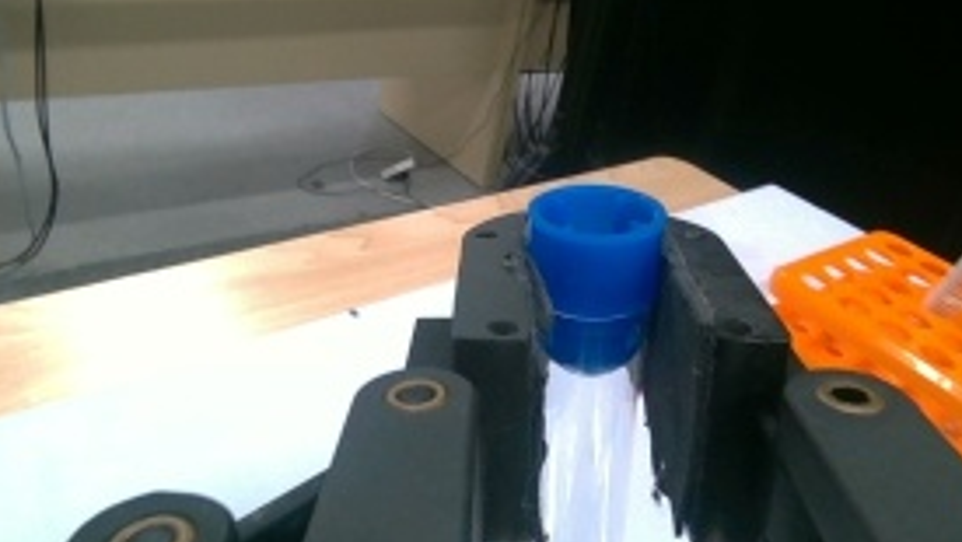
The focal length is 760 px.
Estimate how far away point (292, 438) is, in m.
0.307
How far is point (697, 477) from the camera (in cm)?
8.2
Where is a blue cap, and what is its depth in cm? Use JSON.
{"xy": [592, 337], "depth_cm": 10.0}
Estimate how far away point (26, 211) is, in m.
1.439
